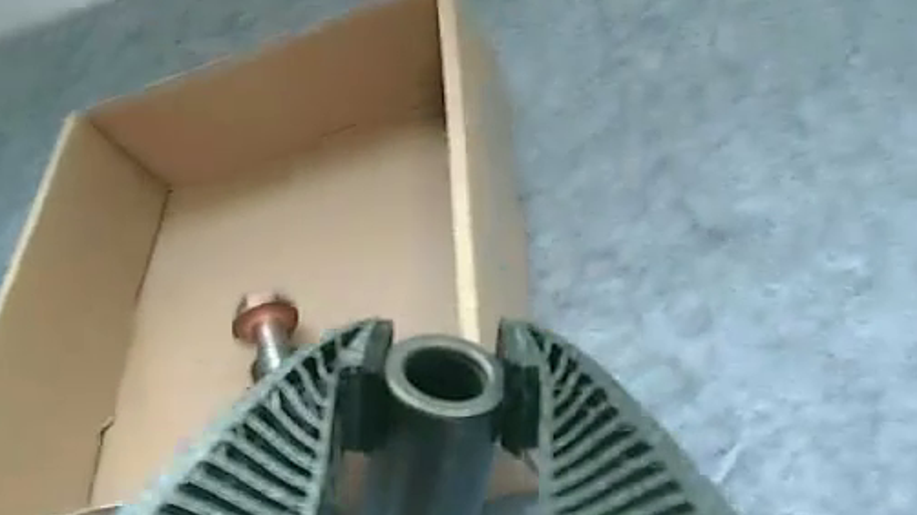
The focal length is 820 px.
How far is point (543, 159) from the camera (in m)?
0.279
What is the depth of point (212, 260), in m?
0.306
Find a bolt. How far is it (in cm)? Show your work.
Position in the image: (265, 324)
Opposite edges: (234, 337), (291, 337)
Apparent size = 291 − 234 = 57 px
Physical size ≈ 1.8 cm
Distance = focal length × physical size / apparent size = 820 × 1.8 / 57 = 25.9 cm
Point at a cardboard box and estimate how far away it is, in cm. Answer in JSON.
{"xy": [329, 165], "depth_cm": 31.4}
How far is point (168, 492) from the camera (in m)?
0.082
